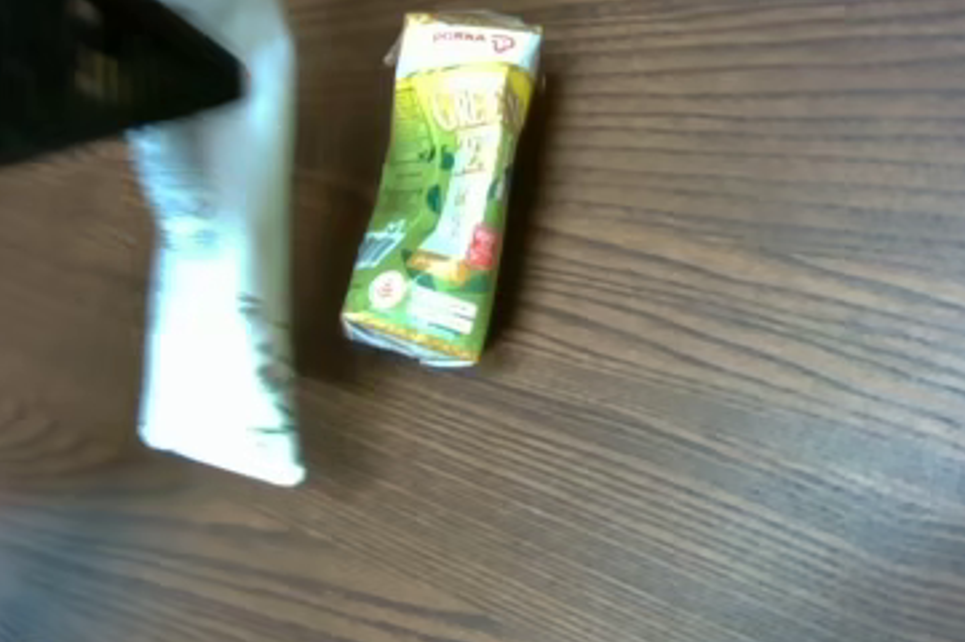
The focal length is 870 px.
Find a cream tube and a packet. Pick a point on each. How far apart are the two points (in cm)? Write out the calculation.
Cream tube: at (215, 159), depth: about 31.1 cm
Packet: at (423, 290), depth: about 32.4 cm
Difference in the image plane: about 8.7 cm
Depth difference = 32.4 - 31.1 = 1.3 cm
Distance = sqrt(difference in the image plane^2 + depth difference^2) = sqrt(8.7^2 + 1.3^2) = 8.8 cm
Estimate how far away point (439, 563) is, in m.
0.360
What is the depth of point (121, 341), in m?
0.468
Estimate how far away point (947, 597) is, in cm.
27.2
